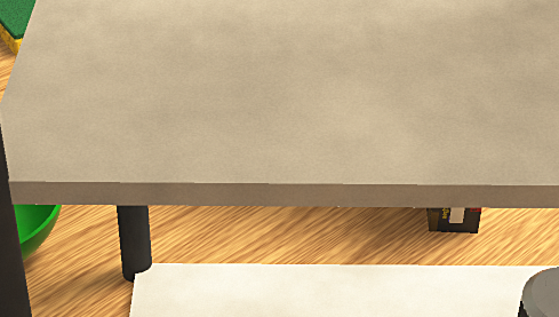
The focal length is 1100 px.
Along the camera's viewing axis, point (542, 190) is 325 mm out.
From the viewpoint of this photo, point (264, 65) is 375 mm away.
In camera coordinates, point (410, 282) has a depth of 740 mm.
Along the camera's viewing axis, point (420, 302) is 724 mm out.
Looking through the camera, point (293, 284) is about 736 mm away.
